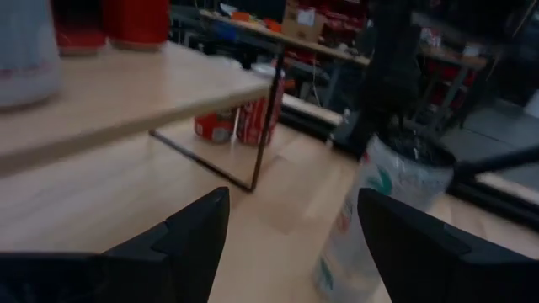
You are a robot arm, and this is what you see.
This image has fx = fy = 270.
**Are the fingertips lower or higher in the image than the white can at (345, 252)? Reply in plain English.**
The fingertips are higher in the image.

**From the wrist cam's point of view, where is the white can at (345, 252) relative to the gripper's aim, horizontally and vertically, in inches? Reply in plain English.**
Move the gripper 1.9 in to the right and 3.6 in down.

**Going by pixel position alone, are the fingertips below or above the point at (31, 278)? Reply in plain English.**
In the camera image, the fingertips are above the point at (31, 278).

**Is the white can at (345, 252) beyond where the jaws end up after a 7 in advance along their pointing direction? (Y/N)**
N

